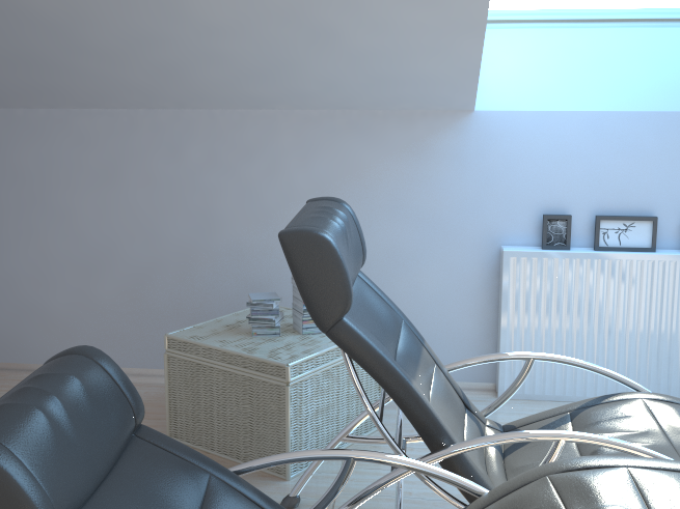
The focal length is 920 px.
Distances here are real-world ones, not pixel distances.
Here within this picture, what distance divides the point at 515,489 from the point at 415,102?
2.62 meters

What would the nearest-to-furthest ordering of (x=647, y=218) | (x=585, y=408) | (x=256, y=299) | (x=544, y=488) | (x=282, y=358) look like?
(x=544, y=488) → (x=585, y=408) → (x=282, y=358) → (x=256, y=299) → (x=647, y=218)

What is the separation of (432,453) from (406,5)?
1.92 meters

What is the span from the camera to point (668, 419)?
3.24m

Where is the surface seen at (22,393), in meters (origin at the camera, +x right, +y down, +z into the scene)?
(-0.77, 0.33, 2.20)

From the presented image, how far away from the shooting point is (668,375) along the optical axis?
480 cm

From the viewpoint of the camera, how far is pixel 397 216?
16.1 feet

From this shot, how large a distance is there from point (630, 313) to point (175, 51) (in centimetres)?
262

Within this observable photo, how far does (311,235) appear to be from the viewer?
2715mm

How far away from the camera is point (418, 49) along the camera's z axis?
416 centimetres

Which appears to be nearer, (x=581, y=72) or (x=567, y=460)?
(x=567, y=460)

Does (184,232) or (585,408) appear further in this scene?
(184,232)

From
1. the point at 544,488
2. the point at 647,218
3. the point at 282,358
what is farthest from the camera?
the point at 647,218

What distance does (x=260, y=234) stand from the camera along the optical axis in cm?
498

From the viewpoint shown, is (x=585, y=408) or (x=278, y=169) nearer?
(x=585, y=408)

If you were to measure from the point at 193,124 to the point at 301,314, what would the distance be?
1.32 meters

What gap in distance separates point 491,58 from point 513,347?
1518mm

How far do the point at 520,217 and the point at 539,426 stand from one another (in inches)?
66.2

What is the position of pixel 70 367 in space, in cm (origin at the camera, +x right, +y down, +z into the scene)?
(-71, 30, 240)

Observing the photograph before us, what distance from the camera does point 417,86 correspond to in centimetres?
451

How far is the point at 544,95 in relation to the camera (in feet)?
15.6

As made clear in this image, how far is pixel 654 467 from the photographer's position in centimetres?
241

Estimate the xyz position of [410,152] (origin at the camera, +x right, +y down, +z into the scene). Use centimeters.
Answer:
(37, -53, 482)
